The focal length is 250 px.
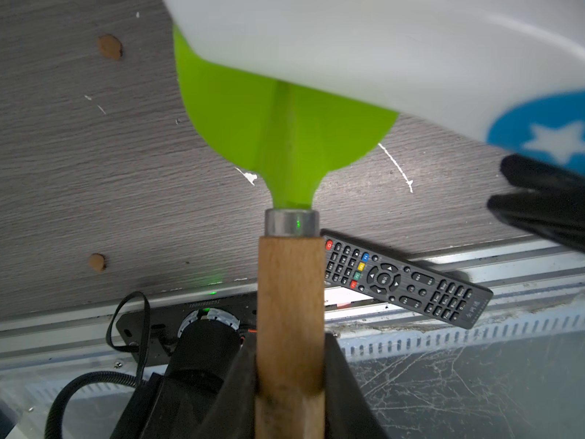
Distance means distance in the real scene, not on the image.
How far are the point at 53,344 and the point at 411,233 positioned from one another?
0.395 metres

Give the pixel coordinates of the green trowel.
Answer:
(270, 126)

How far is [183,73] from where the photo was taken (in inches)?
2.89

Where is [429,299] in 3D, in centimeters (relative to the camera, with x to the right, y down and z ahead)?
(13.1, 7.2, 24.2)

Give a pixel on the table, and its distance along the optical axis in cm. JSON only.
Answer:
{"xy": [22, 152], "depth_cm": 18.6}

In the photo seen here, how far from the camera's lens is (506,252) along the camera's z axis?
24.7 cm

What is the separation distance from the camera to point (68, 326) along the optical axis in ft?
0.850

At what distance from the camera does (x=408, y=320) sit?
0.273 metres

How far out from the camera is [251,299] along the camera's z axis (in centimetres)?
24.8

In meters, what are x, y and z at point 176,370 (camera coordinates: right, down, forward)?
(-0.107, 0.129, 0.225)

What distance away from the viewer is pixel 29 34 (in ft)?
0.512

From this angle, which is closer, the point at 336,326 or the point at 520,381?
the point at 336,326

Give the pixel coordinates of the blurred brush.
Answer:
(421, 57)

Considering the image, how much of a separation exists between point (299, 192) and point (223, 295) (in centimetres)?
20.4

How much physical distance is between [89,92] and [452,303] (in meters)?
0.349

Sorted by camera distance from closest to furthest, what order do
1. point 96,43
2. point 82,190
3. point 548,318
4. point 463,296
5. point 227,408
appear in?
point 227,408 → point 96,43 → point 82,190 → point 463,296 → point 548,318

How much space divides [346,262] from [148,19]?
0.756ft

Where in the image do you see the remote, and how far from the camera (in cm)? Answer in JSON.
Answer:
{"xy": [403, 281], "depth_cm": 23.5}

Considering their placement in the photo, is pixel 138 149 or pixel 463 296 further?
pixel 463 296

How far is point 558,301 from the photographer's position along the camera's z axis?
0.274 metres

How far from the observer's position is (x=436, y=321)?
0.276 meters
